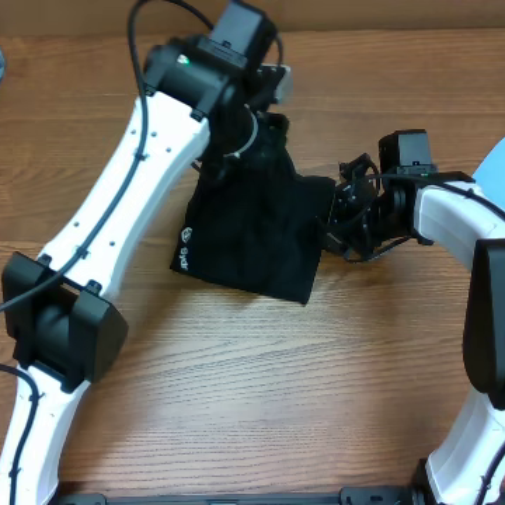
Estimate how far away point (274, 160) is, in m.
0.690
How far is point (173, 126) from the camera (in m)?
0.531
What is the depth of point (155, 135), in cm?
53.0
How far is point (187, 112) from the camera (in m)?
0.534
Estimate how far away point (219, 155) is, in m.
0.722
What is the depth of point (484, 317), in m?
0.513
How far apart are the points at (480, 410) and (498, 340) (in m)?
0.096
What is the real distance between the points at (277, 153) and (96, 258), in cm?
27.5
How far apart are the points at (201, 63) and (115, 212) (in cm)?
15.0
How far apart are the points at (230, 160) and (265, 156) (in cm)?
4.1
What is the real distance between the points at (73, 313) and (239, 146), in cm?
28.6
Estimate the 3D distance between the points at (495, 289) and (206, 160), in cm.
34.4
